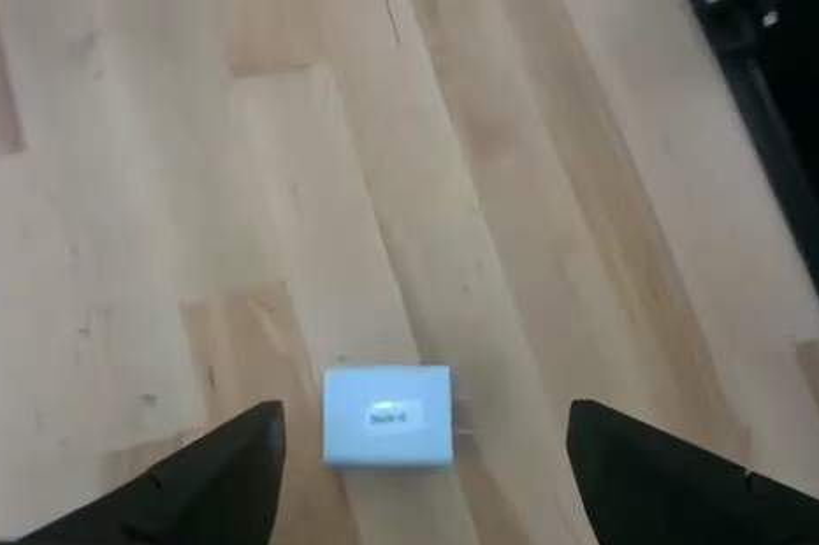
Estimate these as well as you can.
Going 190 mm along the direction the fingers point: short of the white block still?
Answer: No.
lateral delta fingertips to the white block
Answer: 8 mm left.
